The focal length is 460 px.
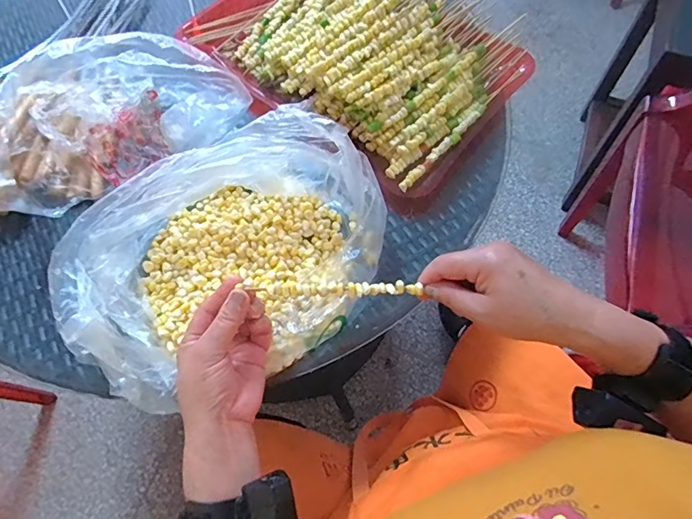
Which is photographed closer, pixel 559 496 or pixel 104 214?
pixel 559 496

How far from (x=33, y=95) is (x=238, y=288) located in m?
0.360

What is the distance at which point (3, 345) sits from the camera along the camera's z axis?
0.472m

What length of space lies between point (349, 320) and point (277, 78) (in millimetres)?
338

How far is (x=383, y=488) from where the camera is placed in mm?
466

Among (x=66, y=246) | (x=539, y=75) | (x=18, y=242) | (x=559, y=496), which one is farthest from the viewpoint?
(x=539, y=75)

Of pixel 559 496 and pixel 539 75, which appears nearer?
pixel 559 496

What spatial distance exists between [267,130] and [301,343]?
0.207m

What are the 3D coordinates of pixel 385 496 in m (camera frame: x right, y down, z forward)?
(0.037, 0.225, 0.438)

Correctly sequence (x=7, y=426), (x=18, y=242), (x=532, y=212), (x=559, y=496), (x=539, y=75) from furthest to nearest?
(x=539, y=75)
(x=532, y=212)
(x=7, y=426)
(x=18, y=242)
(x=559, y=496)

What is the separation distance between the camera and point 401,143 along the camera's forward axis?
52.7 cm

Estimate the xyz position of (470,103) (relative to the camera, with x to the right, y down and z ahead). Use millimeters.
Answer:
(152, -190, 562)

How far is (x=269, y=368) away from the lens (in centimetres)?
44.0

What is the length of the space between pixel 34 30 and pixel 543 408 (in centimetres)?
87.3

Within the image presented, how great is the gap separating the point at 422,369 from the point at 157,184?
2.776 feet

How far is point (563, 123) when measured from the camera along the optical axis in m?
1.477

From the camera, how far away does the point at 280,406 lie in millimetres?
1089

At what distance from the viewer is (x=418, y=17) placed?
0.554m

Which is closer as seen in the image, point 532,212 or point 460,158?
point 460,158

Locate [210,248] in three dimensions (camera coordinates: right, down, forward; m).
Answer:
(-0.143, -0.011, 0.487)

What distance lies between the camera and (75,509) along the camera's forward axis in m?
1.034

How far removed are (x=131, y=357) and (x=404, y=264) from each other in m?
0.284

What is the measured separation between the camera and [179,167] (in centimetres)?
45.6
